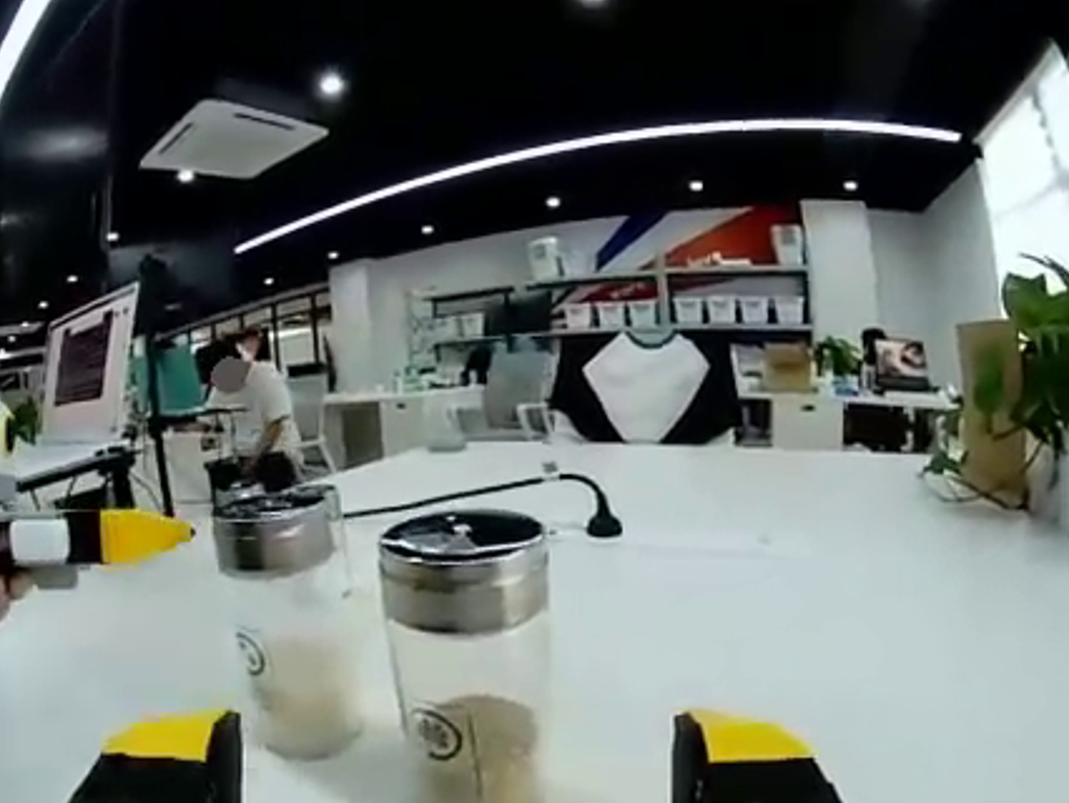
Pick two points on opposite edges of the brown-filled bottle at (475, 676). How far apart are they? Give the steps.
Actual size ≈ 4.9 cm
Edges: (395, 679), (548, 675)
Size in pixels = √((548 − 395)² + (679 − 675)²) = 153 px
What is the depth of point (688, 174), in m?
4.145
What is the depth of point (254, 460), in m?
2.292
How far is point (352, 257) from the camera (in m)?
5.980
